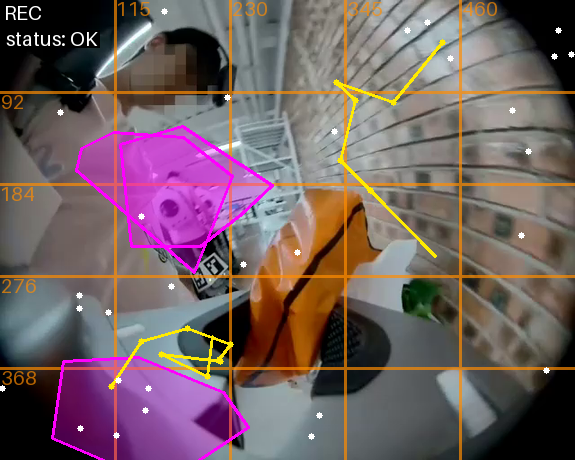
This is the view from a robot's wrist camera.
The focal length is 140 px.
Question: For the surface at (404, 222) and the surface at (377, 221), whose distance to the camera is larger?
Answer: That's the surface at (377, 221).

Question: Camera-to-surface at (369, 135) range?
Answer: I'd estimate 373 mm.

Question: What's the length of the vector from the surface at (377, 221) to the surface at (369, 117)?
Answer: About 370 mm, straight-line.

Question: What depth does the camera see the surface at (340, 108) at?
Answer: Roughly 454 mm.

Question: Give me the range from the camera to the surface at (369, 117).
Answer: About 331 mm from the camera.

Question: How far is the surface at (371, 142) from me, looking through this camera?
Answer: Approximately 370 mm.

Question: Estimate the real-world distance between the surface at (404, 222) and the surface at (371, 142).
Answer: My estimate is 282 mm.

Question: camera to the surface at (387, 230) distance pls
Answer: It's 409 mm away.

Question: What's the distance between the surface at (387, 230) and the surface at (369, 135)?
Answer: It comes to 334 mm.

